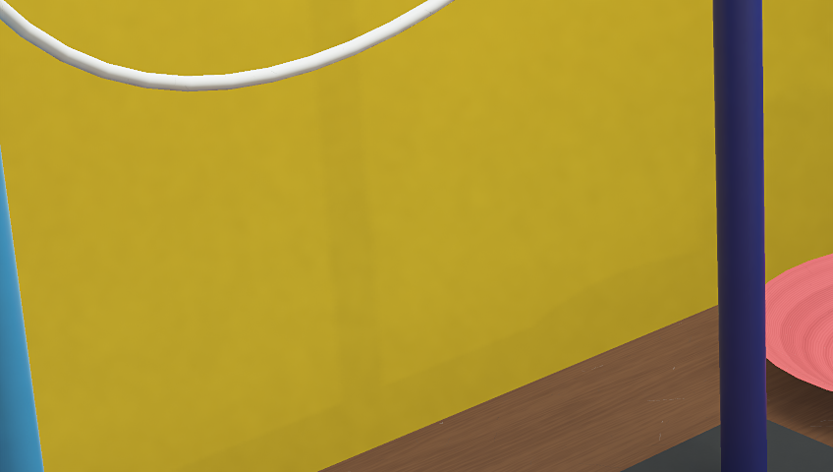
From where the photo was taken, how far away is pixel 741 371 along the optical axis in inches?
42.24

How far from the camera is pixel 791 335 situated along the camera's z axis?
124.7cm

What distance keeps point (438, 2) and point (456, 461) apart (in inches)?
12.69

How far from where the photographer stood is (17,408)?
0.827m

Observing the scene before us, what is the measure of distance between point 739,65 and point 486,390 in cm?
49.4

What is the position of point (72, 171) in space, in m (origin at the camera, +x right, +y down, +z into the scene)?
(-0.172, -0.032, 1.256)

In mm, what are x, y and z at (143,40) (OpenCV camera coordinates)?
(-137, -98, 1262)

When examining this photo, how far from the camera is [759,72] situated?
3.364 feet

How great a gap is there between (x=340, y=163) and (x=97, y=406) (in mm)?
187

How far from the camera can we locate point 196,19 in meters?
1.279

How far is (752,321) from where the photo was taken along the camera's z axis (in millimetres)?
1064

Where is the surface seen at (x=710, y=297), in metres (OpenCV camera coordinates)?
(0.185, 0.039, 1.581)

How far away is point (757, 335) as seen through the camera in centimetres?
106.8

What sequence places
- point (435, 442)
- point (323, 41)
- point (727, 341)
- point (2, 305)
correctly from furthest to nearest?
point (323, 41), point (435, 442), point (727, 341), point (2, 305)

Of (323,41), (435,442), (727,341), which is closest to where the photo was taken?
(727,341)

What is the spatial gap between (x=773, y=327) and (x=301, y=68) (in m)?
0.437

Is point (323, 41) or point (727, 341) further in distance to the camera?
point (323, 41)

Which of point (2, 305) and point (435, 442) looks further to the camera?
point (435, 442)

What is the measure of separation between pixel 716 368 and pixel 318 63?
42.6 cm

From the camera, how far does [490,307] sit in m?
1.463

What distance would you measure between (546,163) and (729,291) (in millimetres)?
409

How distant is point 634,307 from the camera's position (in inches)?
60.59

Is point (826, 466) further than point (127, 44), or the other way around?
point (127, 44)
